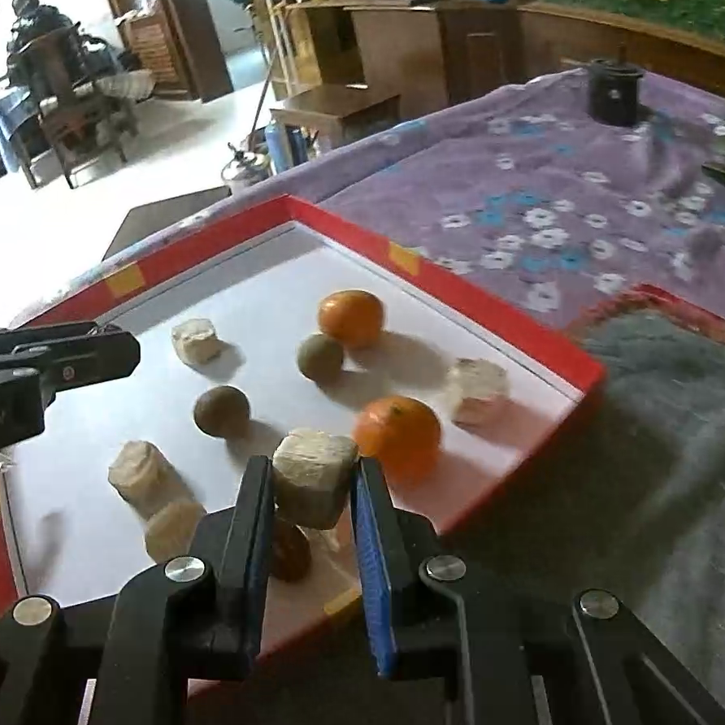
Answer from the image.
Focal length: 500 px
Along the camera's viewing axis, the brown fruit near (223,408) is 21.2 cm out.
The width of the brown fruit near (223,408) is 2.4 cm.
